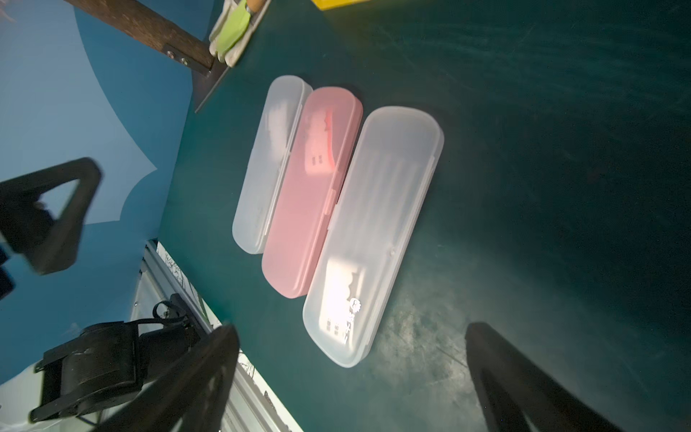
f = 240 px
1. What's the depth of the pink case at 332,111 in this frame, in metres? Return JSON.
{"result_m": 0.262}
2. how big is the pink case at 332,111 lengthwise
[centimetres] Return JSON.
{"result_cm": 22.2}
